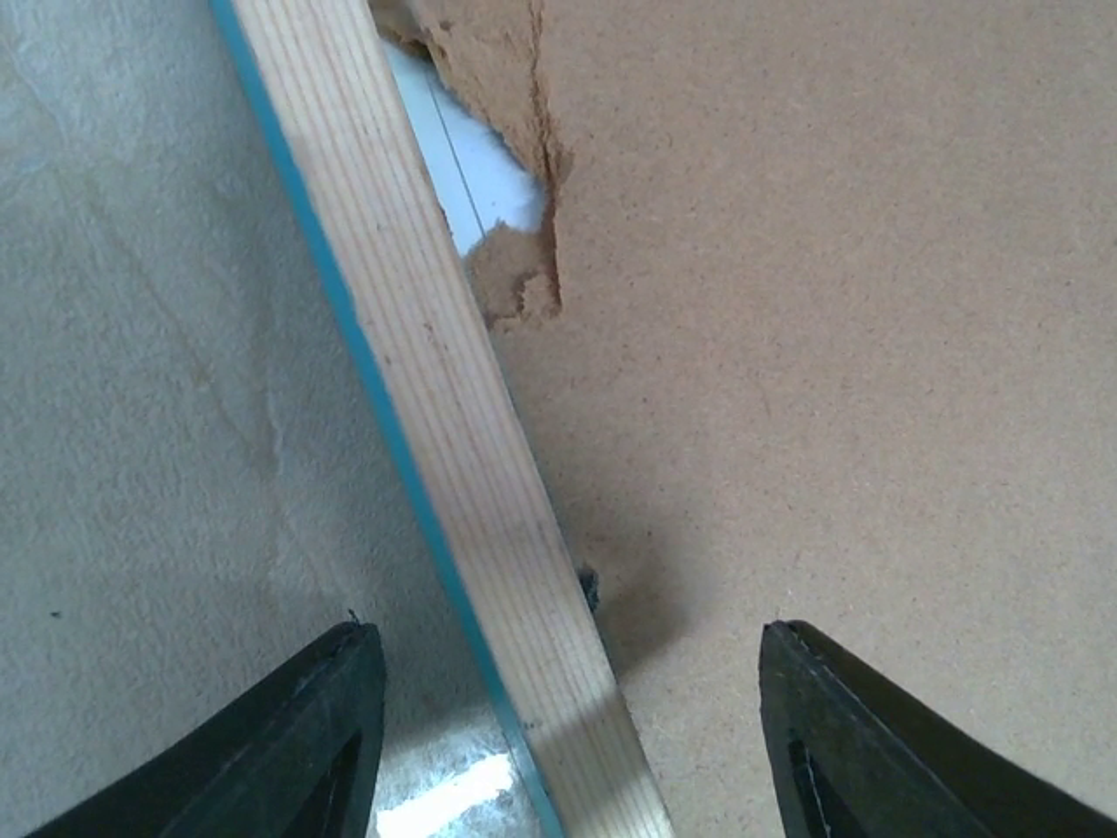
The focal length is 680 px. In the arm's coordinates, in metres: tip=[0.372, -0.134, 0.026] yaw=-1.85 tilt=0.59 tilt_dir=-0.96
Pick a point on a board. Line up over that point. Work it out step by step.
Board: at (515, 262)
Going straight down, the gripper lands at: (570, 662)
Error right in the image ≈ -0.003 m
Error up in the image ≈ 0.060 m
Image right, in the arm's axes = (cos(yaw), sin(yaw)) = (cos(-1.85), sin(-1.85)) = (-0.276, -0.961)
Image up, in the arm's axes = (-sin(yaw), cos(yaw)) = (0.961, -0.276)
Move = error right · image right + error up · image up = -0.003 · (-0.276, -0.961) + 0.060 · (0.961, -0.276) = (0.058, -0.014) m
New position = tip + move = (0.372, -0.134) + (0.058, -0.014) = (0.430, -0.148) m
Length of the move = √(0.058² + (-0.014)²) = 0.060 m
Lined up before moving (within 0.02 m)? 0.060 ≥ 0.02, so no
